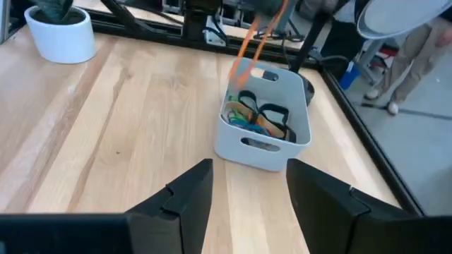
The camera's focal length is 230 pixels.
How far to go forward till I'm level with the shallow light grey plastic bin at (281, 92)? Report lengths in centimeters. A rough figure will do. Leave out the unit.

37

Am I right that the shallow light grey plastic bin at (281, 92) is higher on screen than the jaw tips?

yes

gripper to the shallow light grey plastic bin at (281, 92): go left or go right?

right

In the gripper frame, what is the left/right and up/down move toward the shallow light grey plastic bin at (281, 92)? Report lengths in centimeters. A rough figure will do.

10 to the right and 4 down

